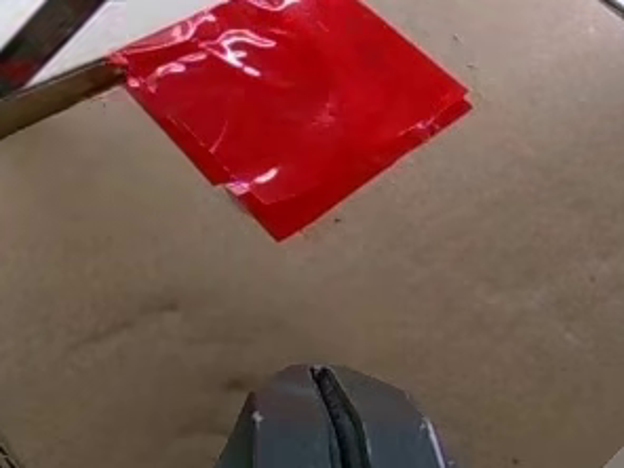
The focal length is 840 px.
(1) Would you say point <334, 95> or point <327, 460> is farther from the camera?
A) point <334, 95> B) point <327, 460>
Solution: A) point <334, 95>
(2) Would you say point <561, 378> or point <566, 70> is farther from the camera?
A) point <566, 70> B) point <561, 378>
Solution: A) point <566, 70>
(3) Would you say point <57, 119> or point <133, 418> is farther from the camera?
A) point <133, 418> B) point <57, 119>
Solution: B) point <57, 119>
(4) What distance is there between point <566, 70> and point <327, 460>?
A) 0.099 m B) 0.057 m
Solution: A) 0.099 m
(5) Find the distance between point <380, 340> and the camera.
A) 0.111 m B) 0.058 m
Solution: A) 0.111 m
